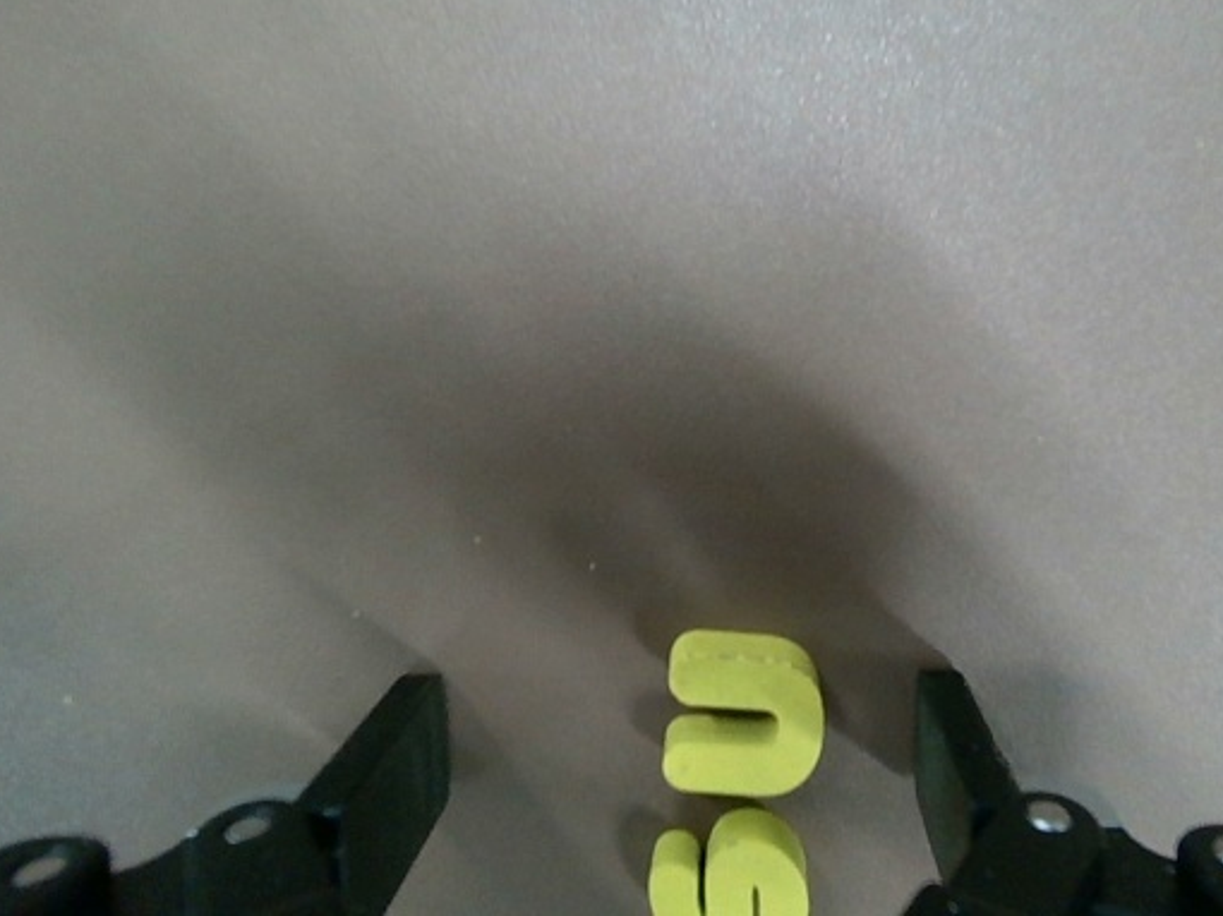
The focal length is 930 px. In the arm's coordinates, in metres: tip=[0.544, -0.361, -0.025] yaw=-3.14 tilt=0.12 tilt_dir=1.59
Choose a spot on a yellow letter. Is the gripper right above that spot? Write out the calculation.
Yellow letter: at (758, 754)
Going straight down, the gripper lands at: (682, 702)
Gap right in the picture ≈ 0.013 m
Gap up in the picture ≈ 0.005 m (measured parallel to the ground, though from here the point appears below the landing spot)
Picture right, in the arm's axes = (cos(yaw), sin(yaw)) = (cos(-3.14), sin(-3.14)) = (-1.000, -0.002)
Picture up, in the arm's axes = (-sin(yaw), cos(yaw)) = (0.002, -1.000)
Move = gap right * picture right + gap up * picture up = 0.013 * (-1.000, -0.002) + 0.005 * (0.002, -1.000) = (-0.013, -0.005) m
Target = tip + move = (0.544, -0.361) + (-0.013, -0.005) = (0.531, -0.366) m
Length of the move = sqrt((-0.013)^2 + (-0.005)^2) = 0.014 m
Lined up (within 0.02 m)? 0.014 < 0.02, so yes
